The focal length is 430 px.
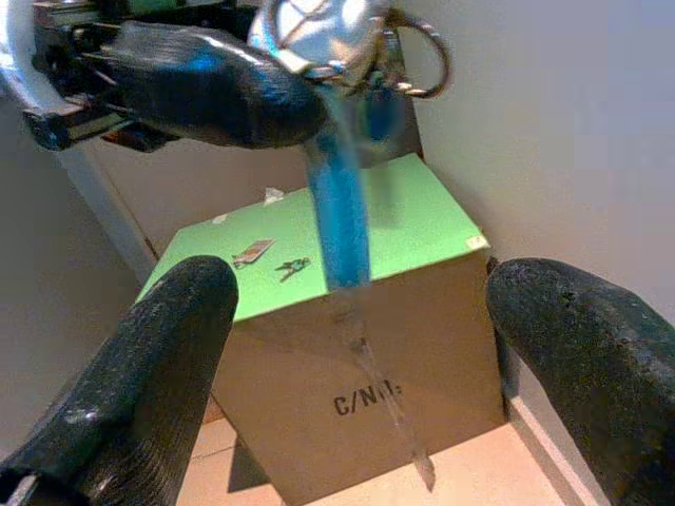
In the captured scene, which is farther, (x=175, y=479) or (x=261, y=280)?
(x=261, y=280)

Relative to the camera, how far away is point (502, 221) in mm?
608

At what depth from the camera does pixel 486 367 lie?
0.743 meters

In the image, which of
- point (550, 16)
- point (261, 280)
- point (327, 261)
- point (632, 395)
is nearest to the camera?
point (632, 395)

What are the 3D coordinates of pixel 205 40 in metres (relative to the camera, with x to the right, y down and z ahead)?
(-0.030, -0.049, 0.097)

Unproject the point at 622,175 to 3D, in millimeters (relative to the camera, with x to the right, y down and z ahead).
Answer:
(235, -64, 345)

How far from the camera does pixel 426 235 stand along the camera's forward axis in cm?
64.3

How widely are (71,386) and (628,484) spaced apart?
0.280 feet

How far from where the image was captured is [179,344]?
0.072m

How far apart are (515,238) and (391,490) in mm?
557

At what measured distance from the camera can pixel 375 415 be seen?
75.7 cm

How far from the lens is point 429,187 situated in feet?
2.519

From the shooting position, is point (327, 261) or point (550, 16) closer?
point (327, 261)

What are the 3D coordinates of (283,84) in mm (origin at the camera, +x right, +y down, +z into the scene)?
(-12, -38, 95)

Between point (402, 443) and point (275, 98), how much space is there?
2.721ft

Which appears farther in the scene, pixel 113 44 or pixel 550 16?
pixel 550 16

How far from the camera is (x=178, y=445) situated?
0.231 ft

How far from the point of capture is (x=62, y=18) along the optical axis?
0.122 meters

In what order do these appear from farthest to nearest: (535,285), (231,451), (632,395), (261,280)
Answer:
(231,451), (261,280), (535,285), (632,395)

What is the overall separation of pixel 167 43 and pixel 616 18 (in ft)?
1.089

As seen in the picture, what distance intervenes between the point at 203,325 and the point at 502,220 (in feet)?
1.938

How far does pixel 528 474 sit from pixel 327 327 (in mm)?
482

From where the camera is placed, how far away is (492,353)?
2.385 ft
